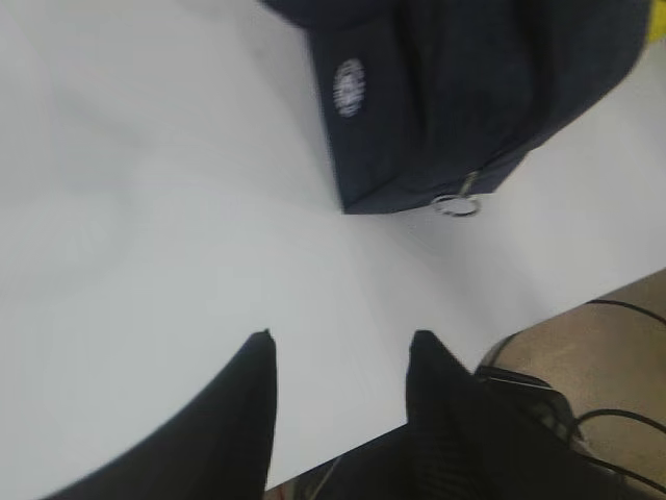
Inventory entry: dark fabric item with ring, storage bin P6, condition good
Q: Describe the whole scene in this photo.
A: A dark fabric item with a small pale round logo and a metal ring at its lower edge lies on a white surface. Two dark gripper fingers reach in from the bottom of the view. Black cables hang over a brownish area at the lower right, and a bit of yellow shows in the upper right corner.
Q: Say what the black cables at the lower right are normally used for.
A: Carrying power or signals.
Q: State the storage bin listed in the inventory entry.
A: The storage bin listed is P6.
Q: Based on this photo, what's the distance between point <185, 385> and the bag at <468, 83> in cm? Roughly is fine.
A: Roughly 27 centimetres in a straight line.
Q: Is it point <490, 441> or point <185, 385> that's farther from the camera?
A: Point <185, 385> is the more distant one.
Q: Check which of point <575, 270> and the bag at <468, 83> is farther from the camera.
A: Point <575, 270> is further away.
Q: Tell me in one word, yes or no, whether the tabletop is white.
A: Yes
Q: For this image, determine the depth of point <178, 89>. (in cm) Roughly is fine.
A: Its depth is about 39 centimetres.
